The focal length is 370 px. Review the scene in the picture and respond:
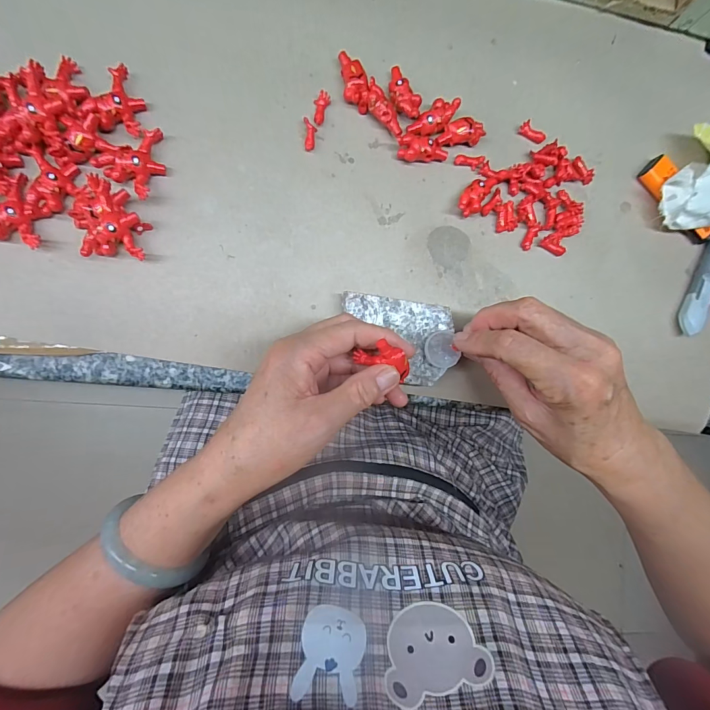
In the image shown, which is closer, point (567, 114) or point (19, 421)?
point (567, 114)

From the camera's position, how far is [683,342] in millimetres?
313

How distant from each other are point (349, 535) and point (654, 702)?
0.547ft

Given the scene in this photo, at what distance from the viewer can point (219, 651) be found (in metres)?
0.171

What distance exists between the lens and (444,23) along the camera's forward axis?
29.9 centimetres

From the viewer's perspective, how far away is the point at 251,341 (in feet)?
0.883

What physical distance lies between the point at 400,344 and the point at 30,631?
0.271m

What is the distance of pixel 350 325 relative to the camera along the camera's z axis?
22.3 centimetres

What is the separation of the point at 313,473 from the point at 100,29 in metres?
0.376

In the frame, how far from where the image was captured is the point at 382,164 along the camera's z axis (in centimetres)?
28.9

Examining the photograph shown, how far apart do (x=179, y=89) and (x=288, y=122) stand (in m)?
0.082

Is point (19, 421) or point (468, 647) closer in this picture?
point (468, 647)

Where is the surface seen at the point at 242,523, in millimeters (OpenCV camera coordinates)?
(-95, 143, 313)

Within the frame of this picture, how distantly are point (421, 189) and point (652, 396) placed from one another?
0.267 metres

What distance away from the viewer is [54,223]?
25.7 centimetres

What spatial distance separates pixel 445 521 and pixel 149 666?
0.807 feet

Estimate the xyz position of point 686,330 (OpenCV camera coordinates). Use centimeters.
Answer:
(27.6, -2.1, 30.8)

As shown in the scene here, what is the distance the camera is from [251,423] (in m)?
0.200

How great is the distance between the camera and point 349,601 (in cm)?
19.5

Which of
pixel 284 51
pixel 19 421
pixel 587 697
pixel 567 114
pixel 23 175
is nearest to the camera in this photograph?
pixel 587 697

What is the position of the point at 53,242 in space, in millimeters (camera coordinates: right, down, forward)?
(-208, -77, 255)

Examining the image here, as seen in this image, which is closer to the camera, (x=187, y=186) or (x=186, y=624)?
(x=186, y=624)

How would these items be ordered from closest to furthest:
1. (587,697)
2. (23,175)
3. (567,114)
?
1. (587,697)
2. (23,175)
3. (567,114)
